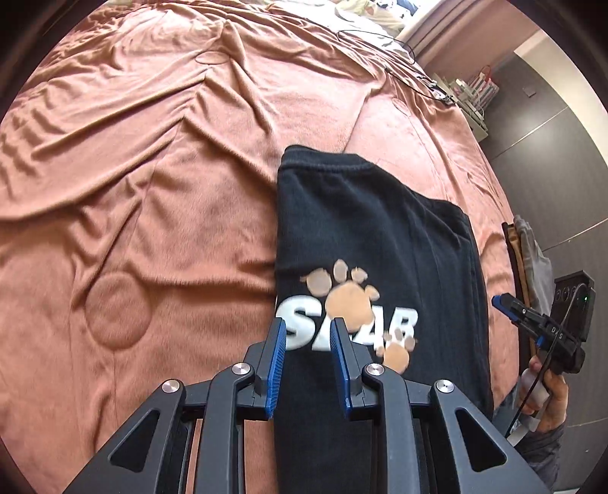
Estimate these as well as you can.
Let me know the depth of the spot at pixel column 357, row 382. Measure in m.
Estimated at 0.072 metres.
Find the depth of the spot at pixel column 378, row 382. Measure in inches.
The camera is 2.7 inches from the spot at pixel column 378, row 382.
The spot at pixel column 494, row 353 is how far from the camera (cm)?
The camera is 26.1 centimetres from the spot at pixel column 494, row 353.
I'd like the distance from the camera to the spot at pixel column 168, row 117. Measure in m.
Depth: 0.176 metres.
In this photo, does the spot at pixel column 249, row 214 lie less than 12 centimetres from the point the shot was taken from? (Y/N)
N
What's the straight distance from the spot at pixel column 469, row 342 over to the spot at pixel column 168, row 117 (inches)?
~16.2 inches
